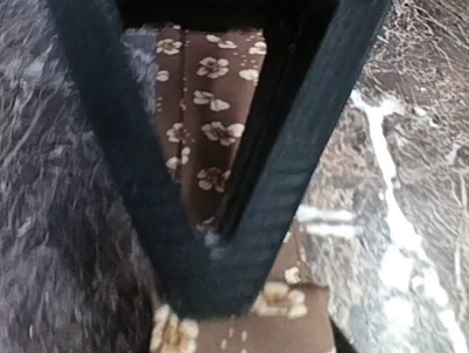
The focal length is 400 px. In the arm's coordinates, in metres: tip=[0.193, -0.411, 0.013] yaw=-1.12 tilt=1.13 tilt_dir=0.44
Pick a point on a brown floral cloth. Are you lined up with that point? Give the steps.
Brown floral cloth: pixel (274, 350)
Going straight down, the gripper lands at: (244, 329)
Offset right in the image ≈ 0.006 m
Offset up in the image ≈ -0.008 m
Image right, in the arm's axes = (cos(yaw), sin(yaw)) = (cos(-1.12), sin(-1.12)) = (0.436, -0.900)
Image up, in the arm's axes = (-sin(yaw), cos(yaw)) = (0.900, 0.436)
Move = offset right × image right + offset up × image up = 0.006 × (0.436, -0.900) + (-0.008) × (0.900, 0.436) = (-0.005, -0.009) m
Goal = tip + move = (0.193, -0.411) + (-0.005, -0.009) = (0.188, -0.420) m
Length of the move = √((-0.005)² + (-0.009)²) = 0.010 m
Lined up (within 0.02 m)? 0.010 < 0.02, so yes
